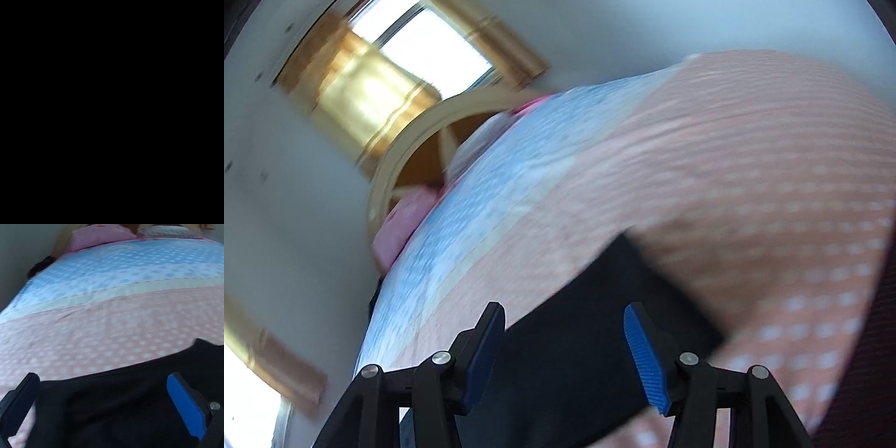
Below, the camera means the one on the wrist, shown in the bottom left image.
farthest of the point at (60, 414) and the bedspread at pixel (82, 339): bedspread at pixel (82, 339)
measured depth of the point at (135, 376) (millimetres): 202
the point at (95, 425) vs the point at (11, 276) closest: point at (95, 425)
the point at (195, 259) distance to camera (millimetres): 570
